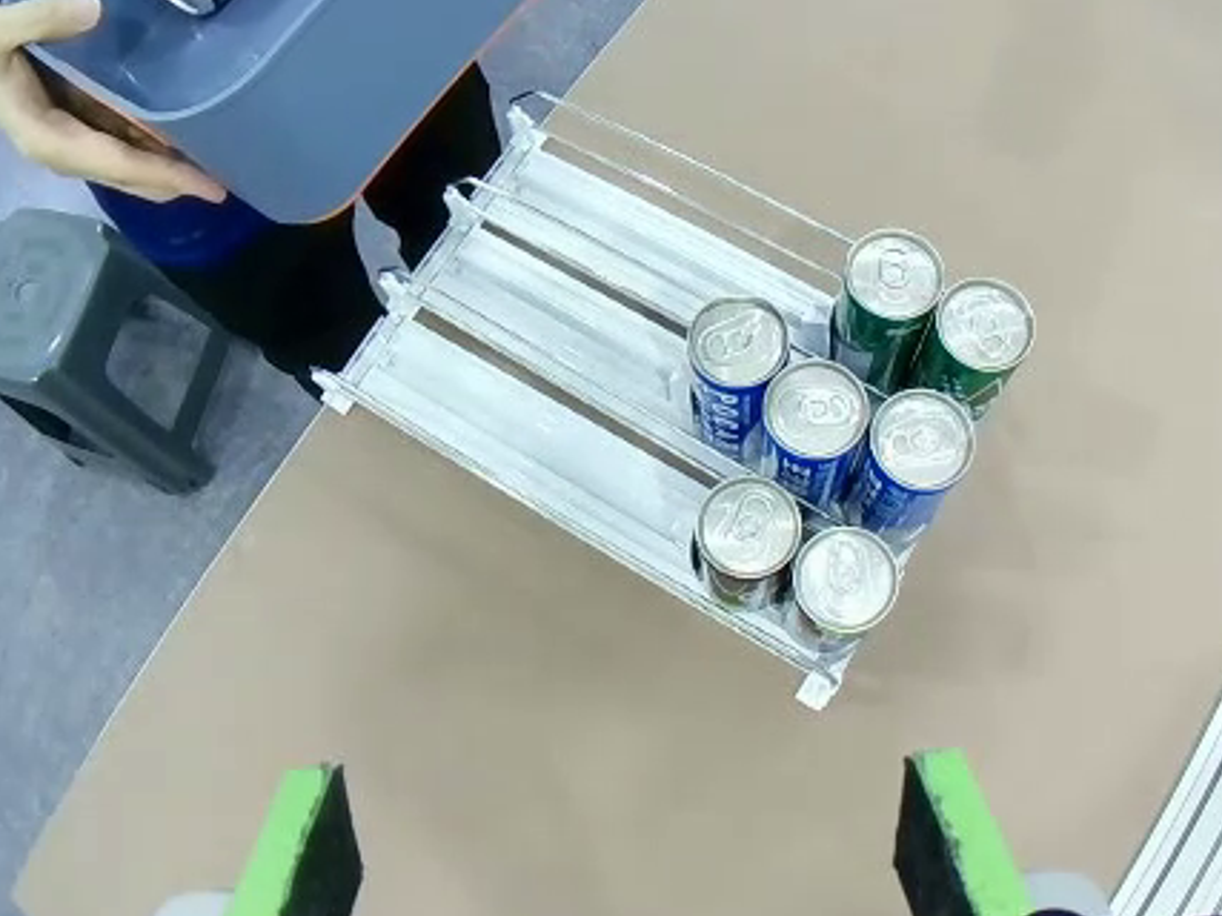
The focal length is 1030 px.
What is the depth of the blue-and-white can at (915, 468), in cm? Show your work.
Actual size ≈ 4.6 cm
Opposite edges: (867, 440), (949, 487)
Apparent size = √((949 − 867)² + (487 − 440)²) = 95 px
Depth = focal length × actual size ÷ apparent size = 1030 × 4.6 ÷ 95 = 49.9 cm
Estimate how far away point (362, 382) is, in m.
0.668
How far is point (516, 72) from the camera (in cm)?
184.0
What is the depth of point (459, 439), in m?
0.653
